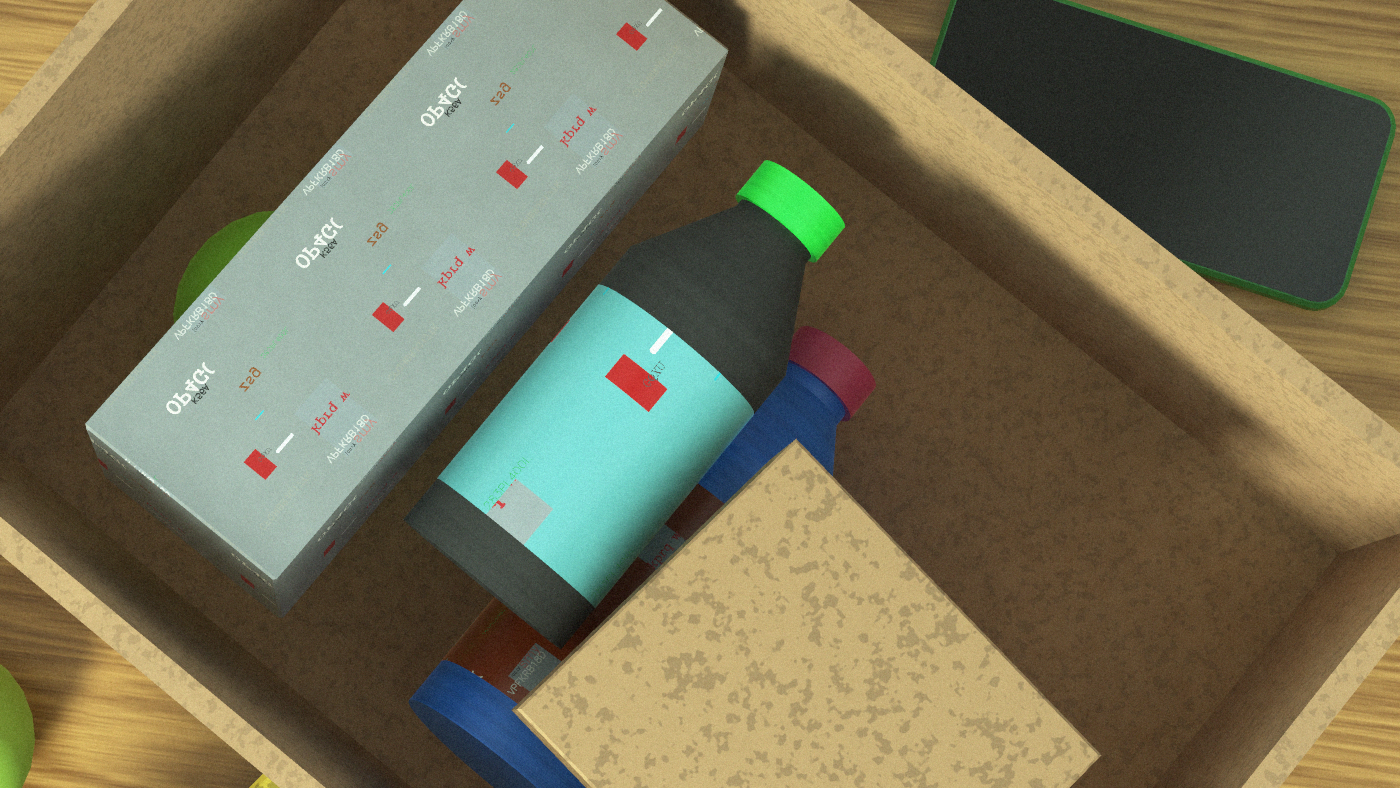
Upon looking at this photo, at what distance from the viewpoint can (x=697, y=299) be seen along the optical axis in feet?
2.712

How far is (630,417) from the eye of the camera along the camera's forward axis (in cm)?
82.2

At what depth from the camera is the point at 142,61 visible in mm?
857

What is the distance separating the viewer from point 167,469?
0.820 m

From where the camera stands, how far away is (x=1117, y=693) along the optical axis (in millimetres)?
954

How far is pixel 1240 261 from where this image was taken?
96.4 centimetres

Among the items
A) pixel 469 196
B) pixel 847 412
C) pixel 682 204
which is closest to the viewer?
pixel 469 196

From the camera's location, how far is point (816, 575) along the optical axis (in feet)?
2.614

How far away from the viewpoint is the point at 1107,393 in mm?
965

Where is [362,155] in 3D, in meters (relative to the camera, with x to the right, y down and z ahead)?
(-0.096, -0.068, 0.848)

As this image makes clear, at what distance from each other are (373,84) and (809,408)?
0.193 meters

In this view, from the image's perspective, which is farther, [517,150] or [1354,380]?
[1354,380]

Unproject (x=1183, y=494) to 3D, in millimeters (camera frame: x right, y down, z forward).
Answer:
(155, 32, 961)

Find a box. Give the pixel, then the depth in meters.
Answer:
(400, 278), 0.841 meters

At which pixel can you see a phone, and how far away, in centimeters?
[1184,139], 96.9 centimeters

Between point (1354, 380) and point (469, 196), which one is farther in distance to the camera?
point (1354, 380)

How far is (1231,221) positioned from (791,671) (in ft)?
0.856

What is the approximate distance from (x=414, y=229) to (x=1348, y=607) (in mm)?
285

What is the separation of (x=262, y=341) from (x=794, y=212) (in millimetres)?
153
